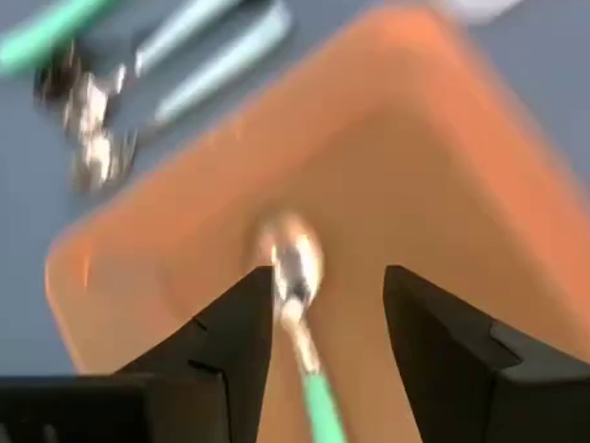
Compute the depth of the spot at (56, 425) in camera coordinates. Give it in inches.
1.4 inches
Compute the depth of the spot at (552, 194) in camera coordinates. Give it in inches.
7.5 inches
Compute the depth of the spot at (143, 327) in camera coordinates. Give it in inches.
9.4 inches
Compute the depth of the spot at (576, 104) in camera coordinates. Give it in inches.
7.5 inches
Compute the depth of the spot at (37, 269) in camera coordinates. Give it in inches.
10.5 inches
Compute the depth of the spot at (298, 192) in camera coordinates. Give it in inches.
8.8 inches
